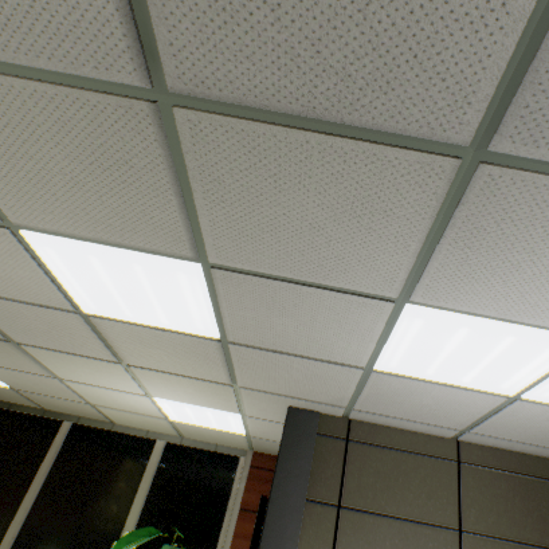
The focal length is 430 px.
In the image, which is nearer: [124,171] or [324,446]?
[124,171]

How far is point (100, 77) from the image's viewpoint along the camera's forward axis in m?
1.36

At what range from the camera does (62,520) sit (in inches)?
253

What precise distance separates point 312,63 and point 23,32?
861 mm

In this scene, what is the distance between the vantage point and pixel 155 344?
11.3 feet

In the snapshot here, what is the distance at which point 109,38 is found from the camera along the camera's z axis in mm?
1223

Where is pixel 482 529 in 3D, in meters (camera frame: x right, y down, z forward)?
(1.72, 2.07, 3.62)

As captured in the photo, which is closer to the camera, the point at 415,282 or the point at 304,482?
the point at 415,282

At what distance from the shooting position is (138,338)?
343cm

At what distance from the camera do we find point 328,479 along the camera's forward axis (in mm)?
3850

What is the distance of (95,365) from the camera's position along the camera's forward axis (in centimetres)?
433

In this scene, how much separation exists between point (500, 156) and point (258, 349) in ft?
7.22

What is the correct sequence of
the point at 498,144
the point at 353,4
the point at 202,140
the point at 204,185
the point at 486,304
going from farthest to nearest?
1. the point at 486,304
2. the point at 204,185
3. the point at 202,140
4. the point at 498,144
5. the point at 353,4

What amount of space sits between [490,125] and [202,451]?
6523 millimetres

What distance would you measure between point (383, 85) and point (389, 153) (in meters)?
0.26

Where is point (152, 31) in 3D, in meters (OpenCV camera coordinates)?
(-0.34, -0.68, 1.18)

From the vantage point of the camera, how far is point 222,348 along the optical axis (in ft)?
10.6

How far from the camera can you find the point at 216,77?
4.07 ft

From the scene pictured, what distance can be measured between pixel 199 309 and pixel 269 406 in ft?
6.31

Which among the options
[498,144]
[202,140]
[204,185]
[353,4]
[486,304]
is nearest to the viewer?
[353,4]

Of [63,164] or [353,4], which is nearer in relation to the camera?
[353,4]

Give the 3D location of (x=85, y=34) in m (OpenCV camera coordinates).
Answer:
(-0.54, -0.69, 1.23)

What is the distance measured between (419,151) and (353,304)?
1090mm
